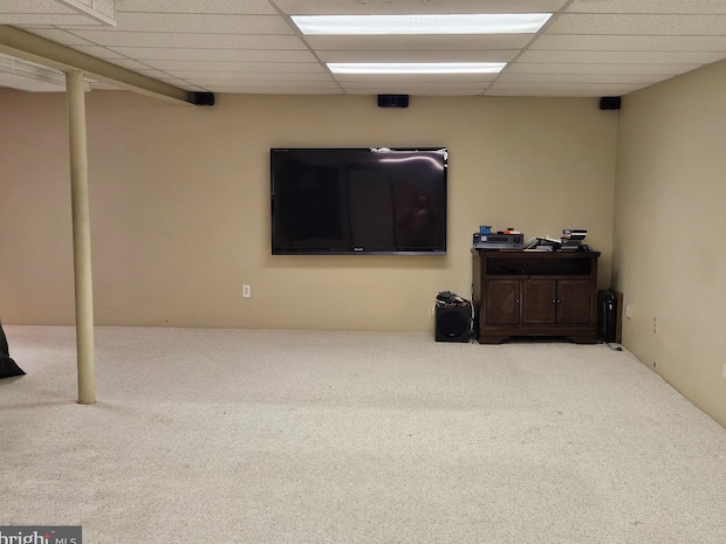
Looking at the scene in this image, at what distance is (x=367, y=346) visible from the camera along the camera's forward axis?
5.88 metres

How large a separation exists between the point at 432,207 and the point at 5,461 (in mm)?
4118

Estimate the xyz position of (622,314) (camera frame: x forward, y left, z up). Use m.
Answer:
(5.88, -2.34, -0.38)

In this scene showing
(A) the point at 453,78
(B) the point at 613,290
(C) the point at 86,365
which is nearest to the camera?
(C) the point at 86,365

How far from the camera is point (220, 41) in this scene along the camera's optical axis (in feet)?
12.3

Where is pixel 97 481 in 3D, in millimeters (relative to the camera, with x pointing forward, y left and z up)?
(3203, 1298, -1026)

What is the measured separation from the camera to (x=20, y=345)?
5852 mm

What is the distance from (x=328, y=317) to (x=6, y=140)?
3648mm

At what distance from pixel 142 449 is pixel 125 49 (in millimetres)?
2388

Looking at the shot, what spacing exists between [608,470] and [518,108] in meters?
3.87

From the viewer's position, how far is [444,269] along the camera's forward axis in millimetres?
6380

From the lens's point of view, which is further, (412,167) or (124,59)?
(412,167)

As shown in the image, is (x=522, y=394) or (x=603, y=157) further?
(x=603, y=157)

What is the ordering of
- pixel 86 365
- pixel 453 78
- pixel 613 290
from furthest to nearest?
1. pixel 613 290
2. pixel 453 78
3. pixel 86 365

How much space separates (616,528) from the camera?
2763mm

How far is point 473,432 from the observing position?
3831 mm

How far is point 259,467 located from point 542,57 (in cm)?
301

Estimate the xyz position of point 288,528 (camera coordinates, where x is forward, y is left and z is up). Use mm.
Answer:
(2777, 316, -1090)

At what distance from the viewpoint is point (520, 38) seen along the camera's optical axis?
3.61 meters

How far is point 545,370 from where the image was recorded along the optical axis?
5136 millimetres

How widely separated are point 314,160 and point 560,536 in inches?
172

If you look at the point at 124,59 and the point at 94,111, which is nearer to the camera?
the point at 124,59

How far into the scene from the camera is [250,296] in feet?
21.5
